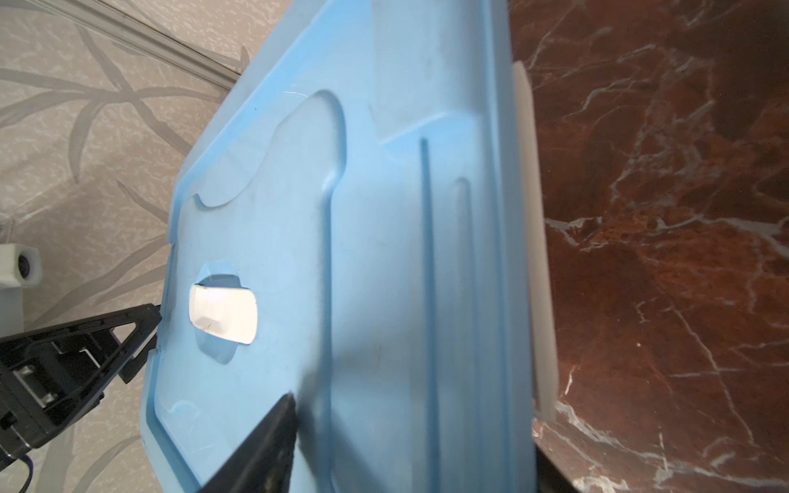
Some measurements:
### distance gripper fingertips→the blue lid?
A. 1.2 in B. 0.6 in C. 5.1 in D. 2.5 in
D

